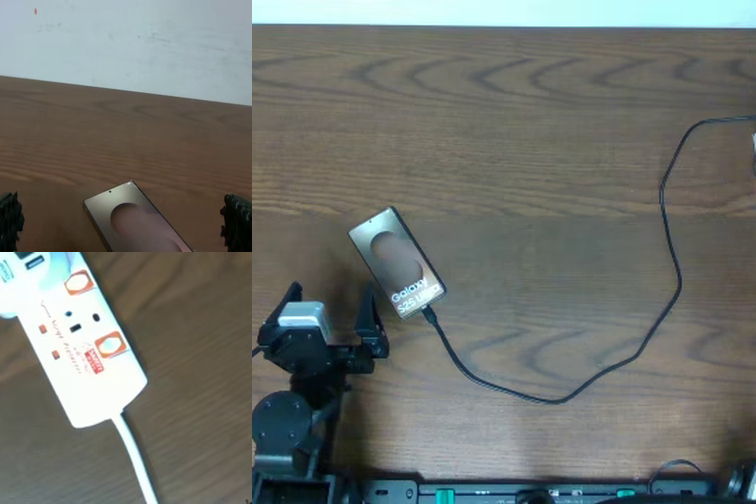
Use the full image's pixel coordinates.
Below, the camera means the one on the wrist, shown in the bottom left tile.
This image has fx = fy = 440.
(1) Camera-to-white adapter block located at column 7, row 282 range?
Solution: 30.3cm
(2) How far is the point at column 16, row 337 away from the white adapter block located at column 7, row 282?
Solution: 6.5cm
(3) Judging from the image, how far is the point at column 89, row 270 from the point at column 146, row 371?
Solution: 9.0cm
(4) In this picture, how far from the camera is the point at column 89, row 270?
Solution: 34.3cm
